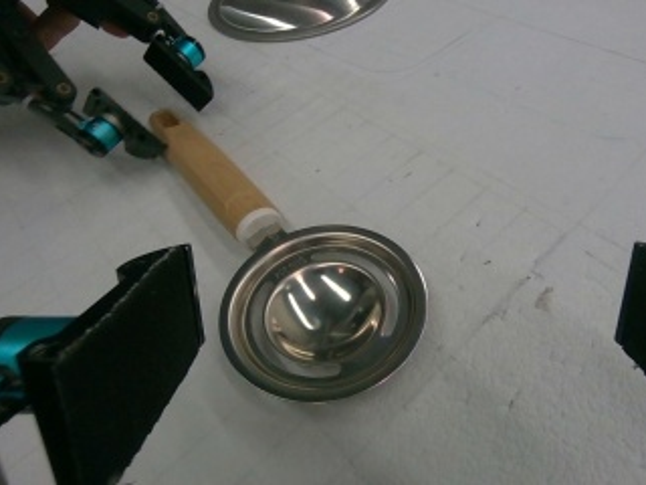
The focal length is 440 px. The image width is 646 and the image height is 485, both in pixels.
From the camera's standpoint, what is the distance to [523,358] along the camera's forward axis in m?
0.142

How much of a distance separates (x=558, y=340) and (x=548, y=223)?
0.053 meters

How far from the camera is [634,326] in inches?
3.28

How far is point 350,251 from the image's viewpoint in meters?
0.172

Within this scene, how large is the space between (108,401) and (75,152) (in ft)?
0.797

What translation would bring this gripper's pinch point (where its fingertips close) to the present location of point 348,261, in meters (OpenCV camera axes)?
(-0.008, 0.001, 0.059)

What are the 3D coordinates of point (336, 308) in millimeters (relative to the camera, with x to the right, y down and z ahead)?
(5, 24, 160)

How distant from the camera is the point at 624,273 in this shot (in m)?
0.153

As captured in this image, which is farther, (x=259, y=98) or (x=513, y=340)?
(x=259, y=98)

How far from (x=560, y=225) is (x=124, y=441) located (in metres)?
0.167

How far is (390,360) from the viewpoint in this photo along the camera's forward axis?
0.471 feet

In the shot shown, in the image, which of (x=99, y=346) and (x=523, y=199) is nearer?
(x=99, y=346)

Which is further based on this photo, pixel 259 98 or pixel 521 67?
pixel 259 98

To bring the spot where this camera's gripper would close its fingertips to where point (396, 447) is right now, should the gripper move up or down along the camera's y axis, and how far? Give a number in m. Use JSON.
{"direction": "down", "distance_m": 0.057}

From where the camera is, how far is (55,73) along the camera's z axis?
0.210 meters

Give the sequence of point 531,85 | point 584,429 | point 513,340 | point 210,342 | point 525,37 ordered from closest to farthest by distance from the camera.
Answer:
point 584,429, point 513,340, point 210,342, point 531,85, point 525,37

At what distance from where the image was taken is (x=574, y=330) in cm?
14.4

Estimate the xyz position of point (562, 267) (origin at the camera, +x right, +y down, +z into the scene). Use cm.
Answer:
(9.1, 1.0, 15.9)

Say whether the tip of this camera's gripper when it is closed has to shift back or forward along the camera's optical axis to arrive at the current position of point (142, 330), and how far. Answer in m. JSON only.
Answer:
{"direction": "back", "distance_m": 0.039}

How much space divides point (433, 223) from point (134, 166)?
16.5 cm

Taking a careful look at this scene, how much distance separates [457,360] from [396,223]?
2.59 inches

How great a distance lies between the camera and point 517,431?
129 millimetres

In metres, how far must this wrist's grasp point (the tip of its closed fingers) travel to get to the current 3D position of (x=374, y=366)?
0.047

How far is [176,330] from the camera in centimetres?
8.2

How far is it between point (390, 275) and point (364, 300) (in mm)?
14

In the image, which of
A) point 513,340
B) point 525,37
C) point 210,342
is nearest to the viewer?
point 513,340

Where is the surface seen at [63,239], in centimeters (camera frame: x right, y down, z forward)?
(-12.4, -0.1, 22.1)
